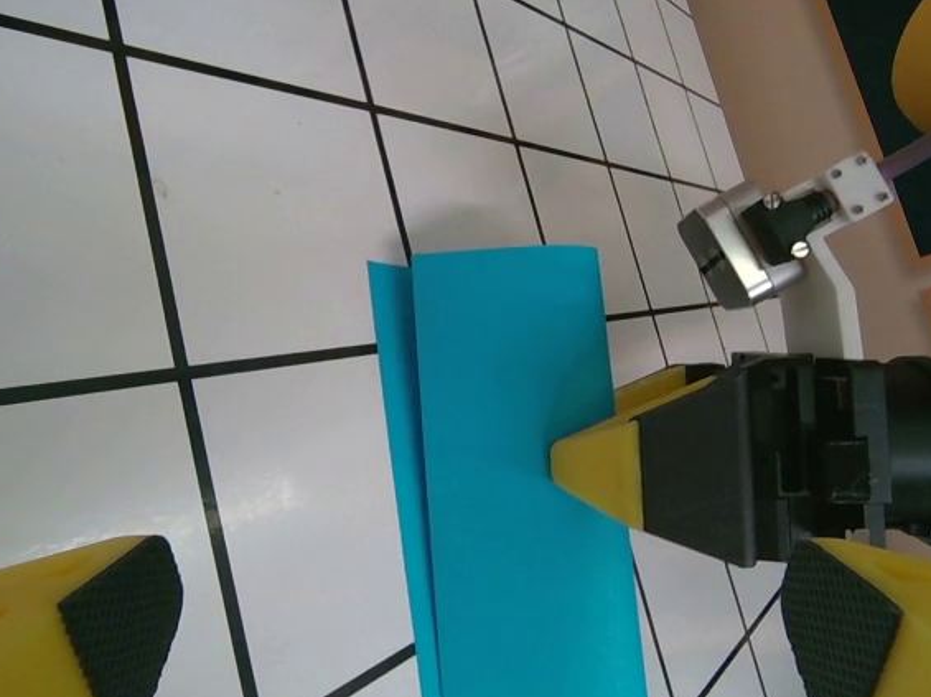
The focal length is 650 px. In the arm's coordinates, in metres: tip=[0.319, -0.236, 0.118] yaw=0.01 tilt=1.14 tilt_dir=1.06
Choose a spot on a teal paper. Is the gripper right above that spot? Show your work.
Teal paper: at (534, 597)
Where the gripper would land: (158, 597)
Offset right in the image: about 0.116 m
Offset up in the image: about 0.004 m
Image right, in the arm's axes = (cos(yaw), sin(yaw)) = (cos(0.01), sin(0.01)) = (1.000, 0.010)
Image up, in the arm's axes = (-sin(yaw), cos(yaw)) = (-0.010, 1.000)
Move = offset right * image right + offset up * image up = 0.116 * (1.000, 0.010) + 0.004 * (-0.010, 1.000) = (0.116, 0.005) m
New position = tip + move = (0.319, -0.236) + (0.116, 0.005) = (0.435, -0.231) m
Distance to move = sqrt(0.116^2 + 0.005^2) = 0.116 m
Lined up (within 0.02 m)? 0.116 >= 0.02, so no
